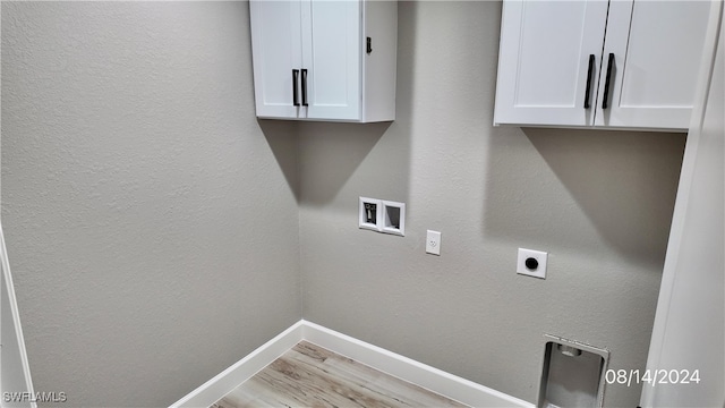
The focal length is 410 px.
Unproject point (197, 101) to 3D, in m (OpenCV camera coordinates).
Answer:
(-0.70, -0.44, 1.75)

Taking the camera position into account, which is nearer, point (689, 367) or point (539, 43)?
point (689, 367)

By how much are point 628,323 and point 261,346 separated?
70.2 inches

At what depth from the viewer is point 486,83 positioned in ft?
5.66

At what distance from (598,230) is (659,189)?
9.9 inches

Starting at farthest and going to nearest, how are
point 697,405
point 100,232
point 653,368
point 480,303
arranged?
point 480,303, point 100,232, point 653,368, point 697,405

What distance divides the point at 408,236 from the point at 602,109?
3.41 feet

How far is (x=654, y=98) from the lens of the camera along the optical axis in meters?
1.23

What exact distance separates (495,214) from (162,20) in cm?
156

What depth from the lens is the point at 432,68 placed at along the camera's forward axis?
184 cm

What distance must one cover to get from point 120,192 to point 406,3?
142cm

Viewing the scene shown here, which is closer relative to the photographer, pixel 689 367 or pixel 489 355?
pixel 689 367

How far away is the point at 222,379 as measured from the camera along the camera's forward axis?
207cm

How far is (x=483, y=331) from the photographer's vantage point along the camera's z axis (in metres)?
1.96

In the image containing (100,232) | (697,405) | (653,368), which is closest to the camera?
(697,405)

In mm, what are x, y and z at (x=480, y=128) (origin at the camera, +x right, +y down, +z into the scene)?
(511, -325, 1774)

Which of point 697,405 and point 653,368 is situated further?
point 653,368

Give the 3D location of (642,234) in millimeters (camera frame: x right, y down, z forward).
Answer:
(1048, 112, 1538)

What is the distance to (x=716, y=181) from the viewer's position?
78 centimetres

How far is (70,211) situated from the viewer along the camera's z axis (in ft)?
4.58

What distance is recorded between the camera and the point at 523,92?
55.7 inches

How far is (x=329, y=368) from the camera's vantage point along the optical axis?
2.30m

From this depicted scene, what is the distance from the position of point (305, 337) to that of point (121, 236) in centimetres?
136
